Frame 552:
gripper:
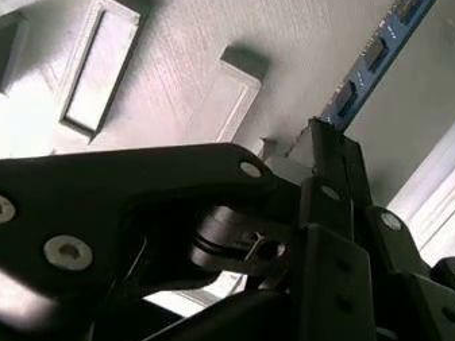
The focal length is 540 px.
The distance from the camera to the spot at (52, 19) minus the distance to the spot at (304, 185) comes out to 8 cm.
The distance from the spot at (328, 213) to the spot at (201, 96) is 10 cm.
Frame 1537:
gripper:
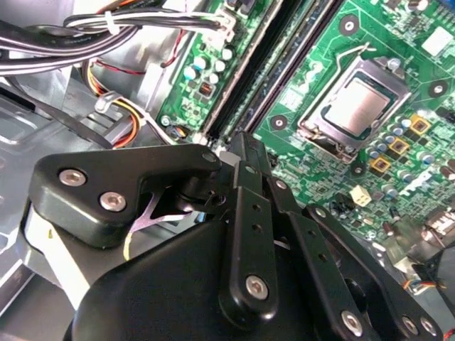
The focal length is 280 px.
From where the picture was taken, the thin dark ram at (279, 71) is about 19 cm away.
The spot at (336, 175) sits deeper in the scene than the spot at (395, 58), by 5 cm.
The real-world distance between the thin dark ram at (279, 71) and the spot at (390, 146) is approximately 10 cm.
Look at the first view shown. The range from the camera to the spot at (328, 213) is 11 cm.
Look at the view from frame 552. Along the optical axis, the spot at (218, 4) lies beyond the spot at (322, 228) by 9 cm.
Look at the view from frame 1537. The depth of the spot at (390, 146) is 20 cm.
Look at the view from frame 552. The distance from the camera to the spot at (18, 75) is 22 cm.
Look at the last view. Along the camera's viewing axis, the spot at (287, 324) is 7 cm out.
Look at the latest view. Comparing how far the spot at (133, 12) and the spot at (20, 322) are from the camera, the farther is the spot at (20, 322).
